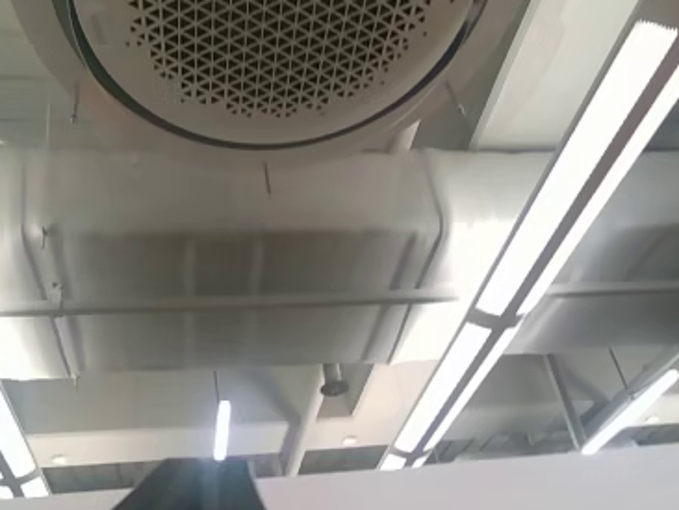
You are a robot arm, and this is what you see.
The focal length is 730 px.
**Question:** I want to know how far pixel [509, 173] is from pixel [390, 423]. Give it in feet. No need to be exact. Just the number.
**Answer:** 8

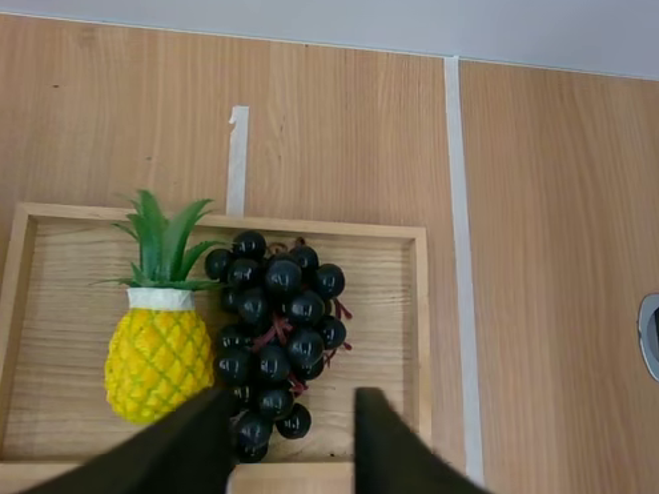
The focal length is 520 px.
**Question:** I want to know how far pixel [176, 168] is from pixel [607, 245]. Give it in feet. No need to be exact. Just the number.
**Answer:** 1

